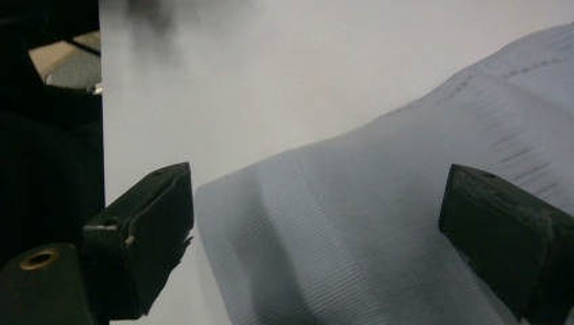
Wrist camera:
the spot at [416, 241] distance from the spot at [446, 25] (m):
0.19
closer: the spot at [416, 241] or the spot at [446, 25]:
spot at [416, 241]
dist the spot at [351, 176] to the spot at [169, 192] (m):
0.10
the spot at [168, 214] to the spot at [79, 164] straight line (m):
0.19
farther object (the spot at [79, 164] | the spot at [168, 214]):
spot at [79, 164]
lens-to-spot at [298, 91] distance (m):
0.22
closest between the spot at [169, 192] and the spot at [351, 176]:
spot at [169, 192]
